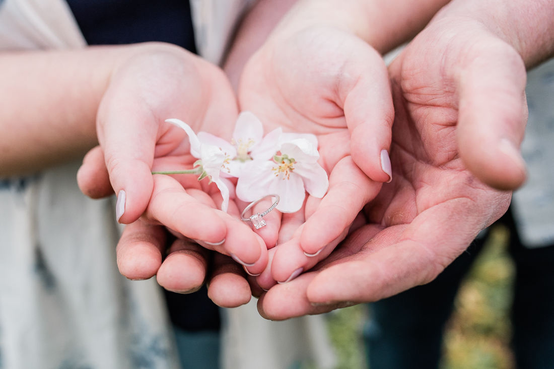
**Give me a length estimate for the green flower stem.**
roughly 0.022 m

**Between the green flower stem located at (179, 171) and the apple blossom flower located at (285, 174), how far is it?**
roughly 0.051 m

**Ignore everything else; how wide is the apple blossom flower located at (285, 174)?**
roughly 0.041 m

